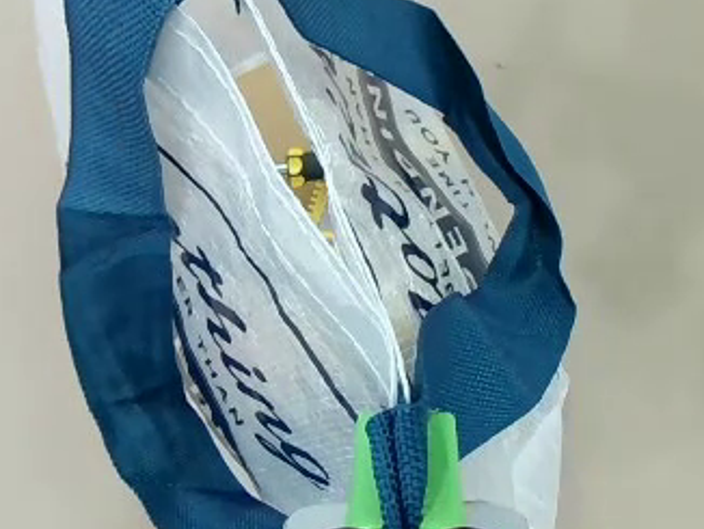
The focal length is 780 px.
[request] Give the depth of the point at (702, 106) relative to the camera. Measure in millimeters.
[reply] The depth is 428 mm.
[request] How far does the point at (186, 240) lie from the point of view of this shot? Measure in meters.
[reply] It's roughly 0.159 m from the lens.
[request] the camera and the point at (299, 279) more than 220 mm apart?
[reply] no
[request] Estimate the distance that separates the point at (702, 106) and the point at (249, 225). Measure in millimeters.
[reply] Somewhere around 375 mm.
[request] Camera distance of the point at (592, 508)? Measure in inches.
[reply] The camera is 16.5 in from the point at (592, 508).
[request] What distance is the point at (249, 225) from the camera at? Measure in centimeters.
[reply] Somewhere near 14.3 cm.
